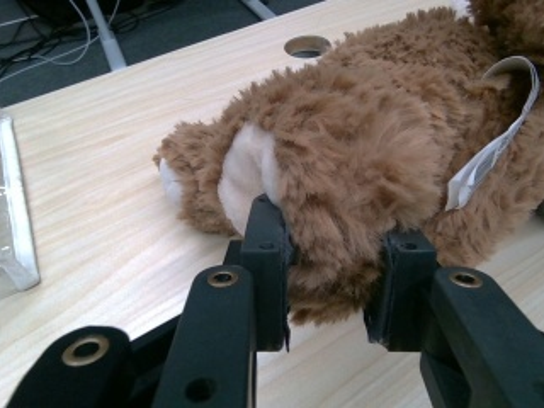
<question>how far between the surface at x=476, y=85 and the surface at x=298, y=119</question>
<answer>roughly 6.7 cm</answer>
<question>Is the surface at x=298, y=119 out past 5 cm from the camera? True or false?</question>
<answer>true</answer>
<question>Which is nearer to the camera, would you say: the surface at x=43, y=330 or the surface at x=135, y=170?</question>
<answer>the surface at x=43, y=330</answer>
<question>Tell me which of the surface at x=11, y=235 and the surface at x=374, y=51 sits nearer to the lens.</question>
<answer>the surface at x=374, y=51</answer>
